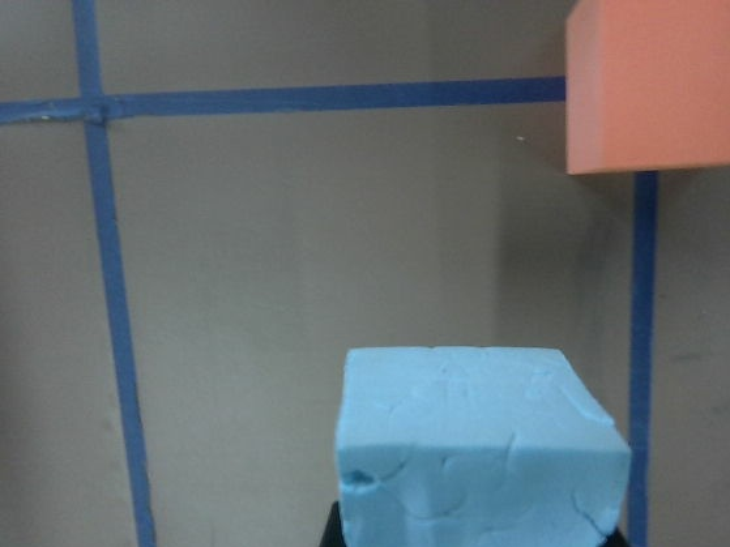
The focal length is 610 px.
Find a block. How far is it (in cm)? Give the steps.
Location: (483, 466)
Opposite edges: (340, 486), (624, 486)
Apparent size = 624 - 340 = 284 px
Physical size ≈ 5.6 cm
Distance = focal length * physical size / apparent size = 610 * 5.6 / 284 = 12.0 cm
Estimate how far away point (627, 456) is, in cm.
11.8
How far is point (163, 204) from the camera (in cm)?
27.5
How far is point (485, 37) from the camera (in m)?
0.255
